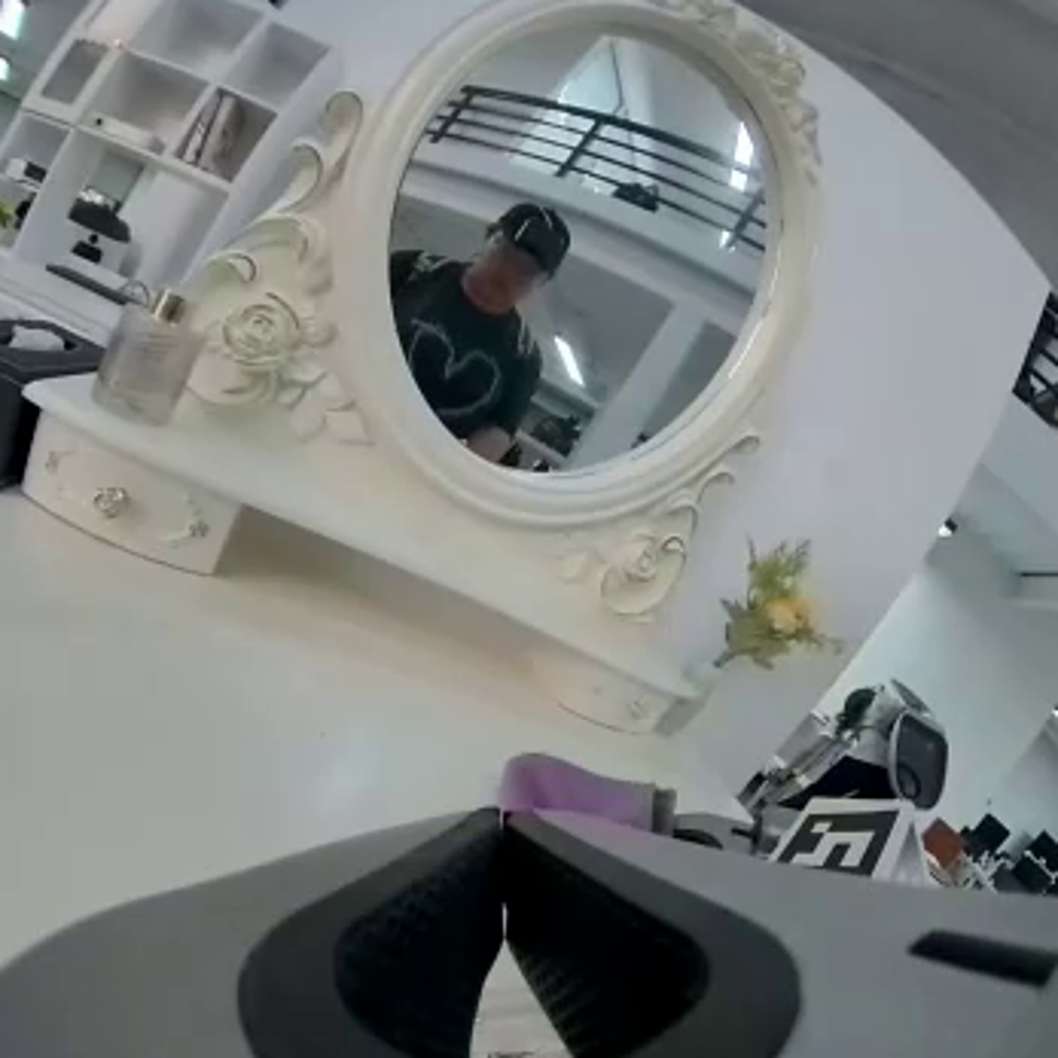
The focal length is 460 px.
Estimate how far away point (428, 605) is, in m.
0.534
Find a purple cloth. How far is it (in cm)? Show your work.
Position in the image: (535, 785)
Opposite edges: (500, 780), (655, 799)
Span in the image = sqrt((655 - 500)^2 + (799 - 780)^2) = 156 px
Actual span: about 10.7 cm
Depth = focal length * actual span / span in the image = 460 * 10.7 / 156 = 31.6 cm
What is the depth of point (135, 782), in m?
0.176
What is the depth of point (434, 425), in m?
0.436
